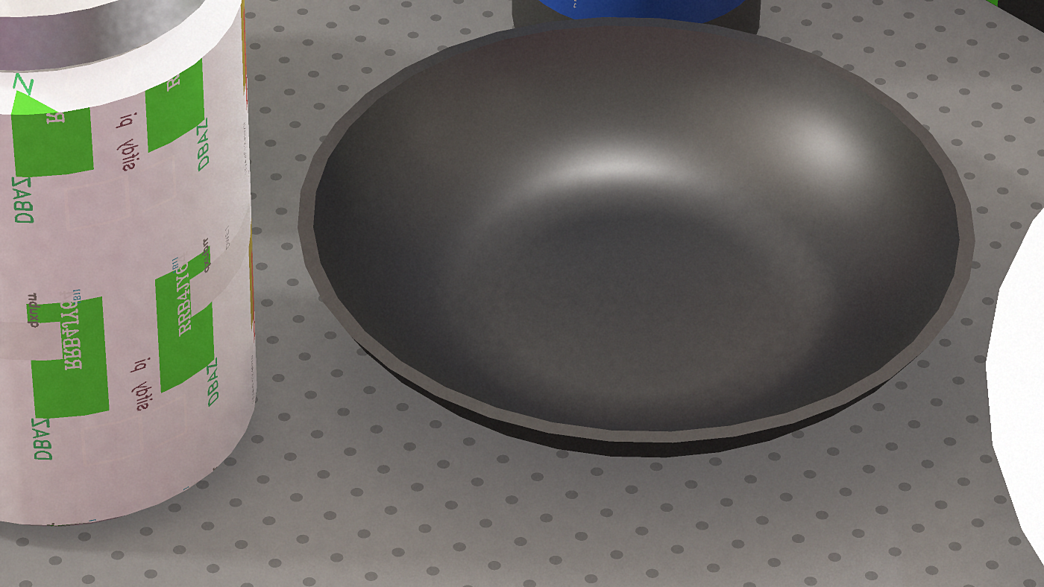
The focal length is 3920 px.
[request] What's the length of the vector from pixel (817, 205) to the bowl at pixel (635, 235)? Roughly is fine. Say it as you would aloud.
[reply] four centimetres
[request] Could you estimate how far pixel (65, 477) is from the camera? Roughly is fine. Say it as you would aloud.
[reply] seventy-one centimetres
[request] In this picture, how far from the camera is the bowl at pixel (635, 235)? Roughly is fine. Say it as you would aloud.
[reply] seventy-nine centimetres
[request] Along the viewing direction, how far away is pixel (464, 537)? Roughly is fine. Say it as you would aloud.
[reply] seventy-two centimetres
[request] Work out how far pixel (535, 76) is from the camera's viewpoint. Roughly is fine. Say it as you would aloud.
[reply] eighty centimetres
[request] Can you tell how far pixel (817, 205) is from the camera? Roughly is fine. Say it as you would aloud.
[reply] seventy-nine centimetres
